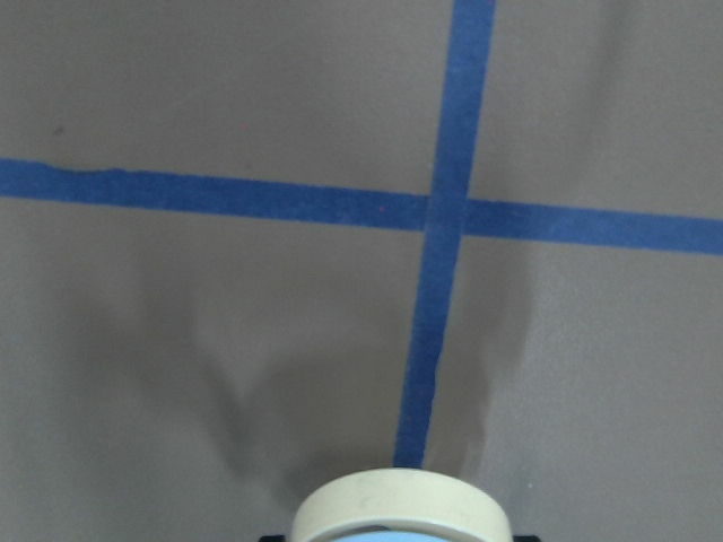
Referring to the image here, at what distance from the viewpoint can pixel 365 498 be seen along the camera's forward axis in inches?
4.87

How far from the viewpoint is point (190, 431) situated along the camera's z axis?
0.534 feet

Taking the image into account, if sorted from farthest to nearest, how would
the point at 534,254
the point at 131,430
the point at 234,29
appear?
1. the point at 131,430
2. the point at 534,254
3. the point at 234,29

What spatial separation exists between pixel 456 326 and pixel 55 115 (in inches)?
4.62

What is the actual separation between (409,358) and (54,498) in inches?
5.01

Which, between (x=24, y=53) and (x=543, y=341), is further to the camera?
(x=543, y=341)

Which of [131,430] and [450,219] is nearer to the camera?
[450,219]

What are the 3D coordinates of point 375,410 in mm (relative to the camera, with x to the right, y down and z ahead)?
(4, 42, 160)

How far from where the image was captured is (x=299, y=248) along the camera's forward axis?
140mm

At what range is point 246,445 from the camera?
6.46 inches

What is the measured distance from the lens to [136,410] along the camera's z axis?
6.35 inches

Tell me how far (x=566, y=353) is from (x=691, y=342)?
0.121 feet

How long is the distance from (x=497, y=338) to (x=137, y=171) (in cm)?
10.8

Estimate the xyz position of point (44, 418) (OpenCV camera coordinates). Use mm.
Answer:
(-98, 45, 162)

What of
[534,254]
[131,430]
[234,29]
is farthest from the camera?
[131,430]

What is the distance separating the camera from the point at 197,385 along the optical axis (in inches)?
6.15

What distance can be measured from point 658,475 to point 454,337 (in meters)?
0.09

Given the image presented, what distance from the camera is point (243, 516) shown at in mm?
175

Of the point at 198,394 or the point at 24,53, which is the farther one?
the point at 198,394

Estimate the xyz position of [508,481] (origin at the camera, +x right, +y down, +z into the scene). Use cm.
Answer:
(4.8, 6.8, 17.2)

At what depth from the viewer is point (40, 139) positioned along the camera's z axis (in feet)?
0.42

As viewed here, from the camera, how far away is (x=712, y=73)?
4.94 inches

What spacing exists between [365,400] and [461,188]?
0.226 feet
